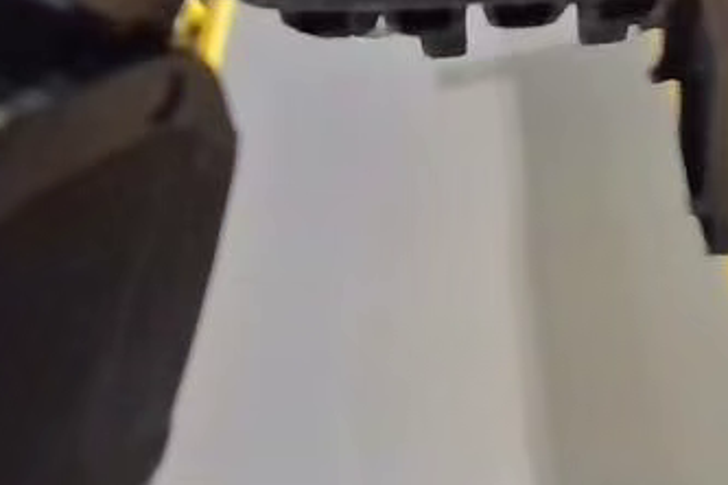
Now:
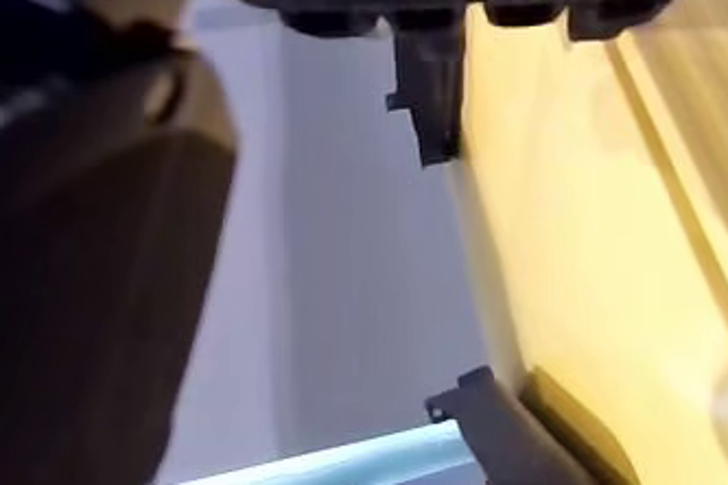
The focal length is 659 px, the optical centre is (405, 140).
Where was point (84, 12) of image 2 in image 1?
on the gripper
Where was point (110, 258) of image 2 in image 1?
on the gripper
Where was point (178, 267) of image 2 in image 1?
on the gripper
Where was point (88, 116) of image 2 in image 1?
on the gripper
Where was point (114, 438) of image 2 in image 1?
on the gripper
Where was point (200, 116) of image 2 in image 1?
on the gripper
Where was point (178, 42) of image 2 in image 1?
on the gripper
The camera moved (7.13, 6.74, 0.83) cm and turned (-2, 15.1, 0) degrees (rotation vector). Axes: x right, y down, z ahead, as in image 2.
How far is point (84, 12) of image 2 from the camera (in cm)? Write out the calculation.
Match in image 1: it moves with the camera, so can't triangulate
Estimated depth ≈ 5.6 cm
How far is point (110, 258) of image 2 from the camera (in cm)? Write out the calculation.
Match in image 1: it moves with the camera, so can't triangulate
Estimated depth ≈ 6.1 cm
